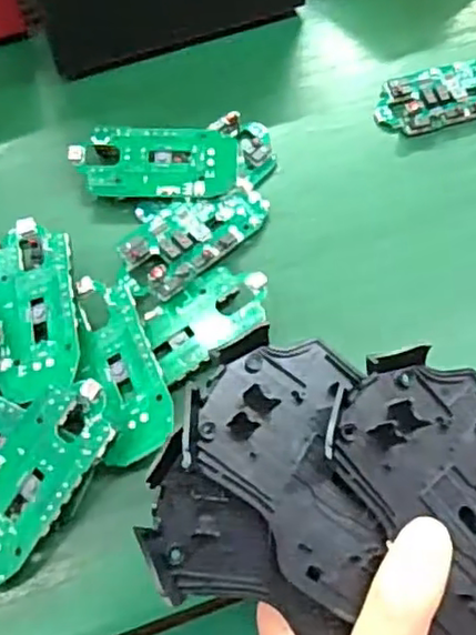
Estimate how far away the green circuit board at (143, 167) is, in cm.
41.4
